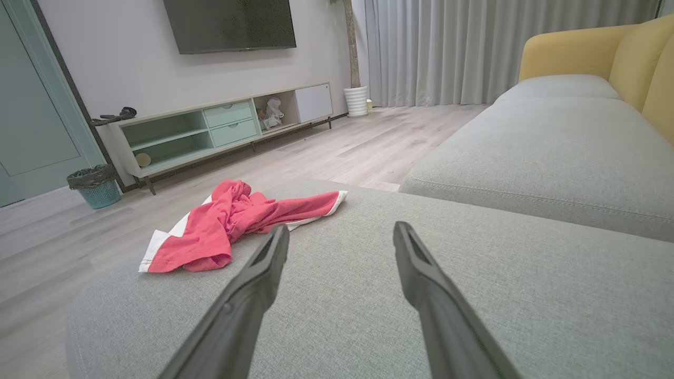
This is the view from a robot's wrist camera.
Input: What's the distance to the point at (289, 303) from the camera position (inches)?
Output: About 10.3 inches.
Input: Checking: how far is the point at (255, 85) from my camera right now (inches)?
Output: About 100.2 inches.
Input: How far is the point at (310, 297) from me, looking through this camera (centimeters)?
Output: The camera is 26.3 centimeters from the point at (310, 297).
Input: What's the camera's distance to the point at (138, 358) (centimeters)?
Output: 24.7 centimeters.
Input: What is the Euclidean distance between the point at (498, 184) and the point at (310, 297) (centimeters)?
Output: approx 45.2 centimeters
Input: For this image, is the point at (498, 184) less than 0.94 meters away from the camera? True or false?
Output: True
